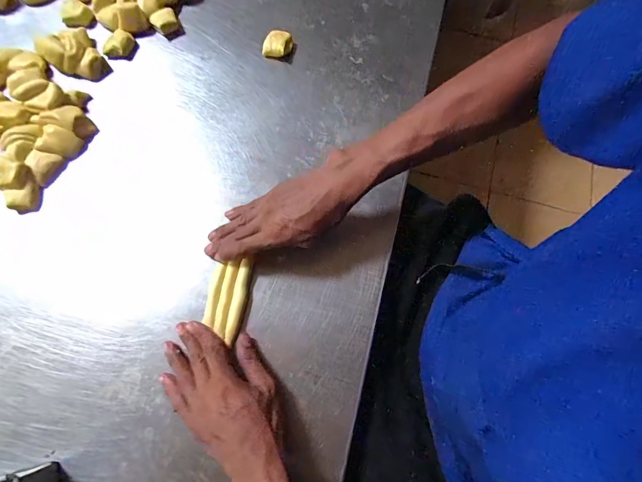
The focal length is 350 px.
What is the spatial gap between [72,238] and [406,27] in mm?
586

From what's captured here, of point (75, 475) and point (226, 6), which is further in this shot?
point (226, 6)

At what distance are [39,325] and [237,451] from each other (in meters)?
0.285

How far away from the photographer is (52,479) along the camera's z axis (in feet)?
1.153

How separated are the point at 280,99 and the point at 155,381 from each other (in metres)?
0.402

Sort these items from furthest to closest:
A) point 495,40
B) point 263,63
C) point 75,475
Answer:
point 263,63 > point 495,40 > point 75,475

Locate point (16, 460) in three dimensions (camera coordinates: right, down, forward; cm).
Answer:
(-31.8, 22.9, 36.8)

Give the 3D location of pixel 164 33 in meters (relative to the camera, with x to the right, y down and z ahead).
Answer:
(-0.239, -0.317, 0.539)

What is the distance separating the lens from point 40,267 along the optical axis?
435 millimetres

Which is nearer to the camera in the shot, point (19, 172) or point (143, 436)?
point (143, 436)

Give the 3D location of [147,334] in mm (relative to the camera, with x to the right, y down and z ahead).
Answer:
(-201, 108, 408)

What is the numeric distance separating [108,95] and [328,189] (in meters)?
0.384

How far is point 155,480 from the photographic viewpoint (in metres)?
0.368

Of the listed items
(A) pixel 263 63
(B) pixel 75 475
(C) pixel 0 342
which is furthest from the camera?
(A) pixel 263 63

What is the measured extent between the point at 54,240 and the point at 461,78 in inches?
20.17

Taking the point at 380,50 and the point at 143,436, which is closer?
the point at 143,436

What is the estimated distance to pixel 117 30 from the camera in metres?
0.533

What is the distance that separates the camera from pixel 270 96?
514 millimetres

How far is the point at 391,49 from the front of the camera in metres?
0.554

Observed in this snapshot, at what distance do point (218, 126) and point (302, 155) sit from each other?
5.12 inches

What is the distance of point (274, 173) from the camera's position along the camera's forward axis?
477mm

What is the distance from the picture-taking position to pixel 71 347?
0.404m

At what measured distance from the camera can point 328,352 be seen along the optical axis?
16.08 inches
